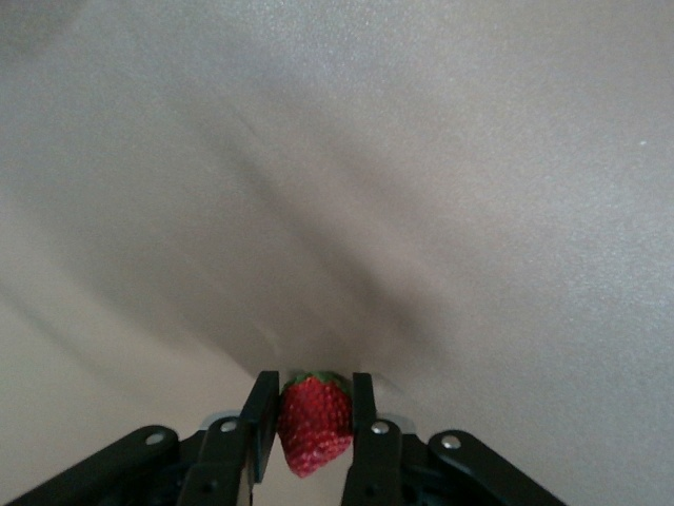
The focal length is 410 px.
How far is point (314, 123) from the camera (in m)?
0.14
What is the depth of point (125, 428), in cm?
19.5
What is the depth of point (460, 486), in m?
0.10
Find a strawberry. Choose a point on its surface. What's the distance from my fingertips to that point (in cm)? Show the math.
Where the fingertips would meet: at (314, 412), depth ~ 16.4 cm
Strawberry: at (314, 429), depth ~ 14.2 cm
Forward = object depth - fingertip depth = 14.2 - 16.4 = -2.2 cm
Right of the fingertips ~ 0.1 cm
Down from the fingertips ~ -0.2 cm
Distance = sqrt(forward**2 + right**2 + down**2) = sqrt((-2.2)**2 + 0.1**2 + (-0.2)**2) = 2.2 cm
